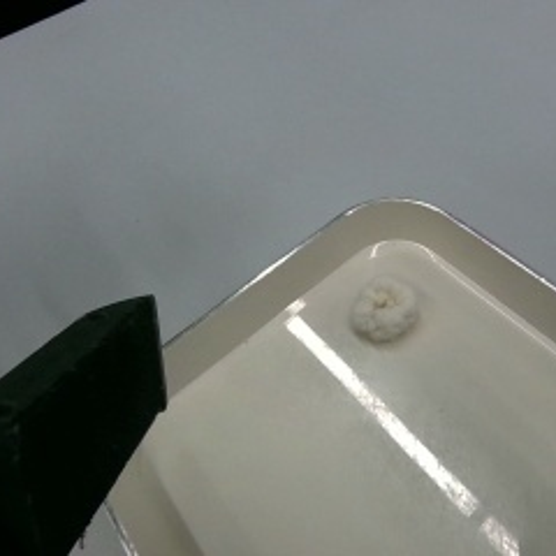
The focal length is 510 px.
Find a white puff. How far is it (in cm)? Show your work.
Pixel: (383, 306)
Endpoints: (369, 336), (402, 286)
Span in the image = √((402 - 369)² + (336 - 286)²) = 60 px
Real span ≈ 2.2 cm
Distance from the camera = focal length · real span / span in the image = 510 · 2.2 / 60 = 18.7 cm
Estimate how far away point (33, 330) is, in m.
0.211
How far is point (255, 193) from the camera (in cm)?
24.0
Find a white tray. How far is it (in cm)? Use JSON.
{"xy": [455, 441], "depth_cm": 16.0}
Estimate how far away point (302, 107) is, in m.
0.273
